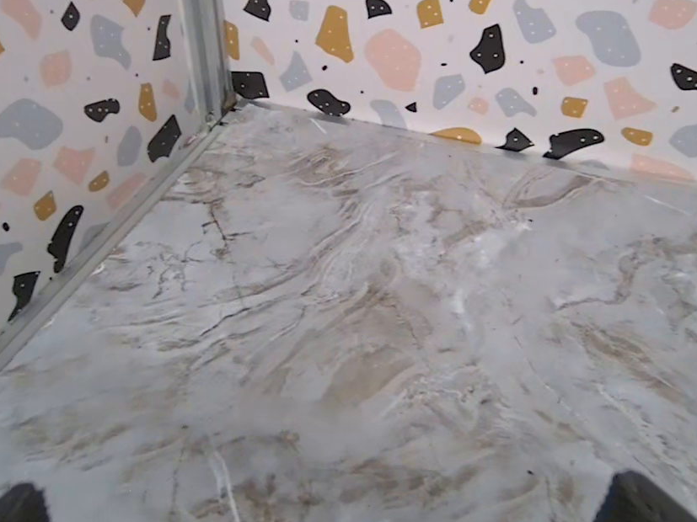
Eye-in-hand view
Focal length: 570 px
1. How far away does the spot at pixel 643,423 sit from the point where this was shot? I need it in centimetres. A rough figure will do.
Around 34 cm
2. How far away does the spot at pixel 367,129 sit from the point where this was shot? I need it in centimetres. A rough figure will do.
Around 55 cm
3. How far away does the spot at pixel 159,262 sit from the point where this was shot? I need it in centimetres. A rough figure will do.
Around 42 cm
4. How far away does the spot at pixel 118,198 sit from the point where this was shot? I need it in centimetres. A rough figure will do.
Around 49 cm
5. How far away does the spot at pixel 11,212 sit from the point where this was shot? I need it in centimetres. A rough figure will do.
Around 40 cm
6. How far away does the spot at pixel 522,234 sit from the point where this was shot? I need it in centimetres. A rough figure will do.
Around 45 cm
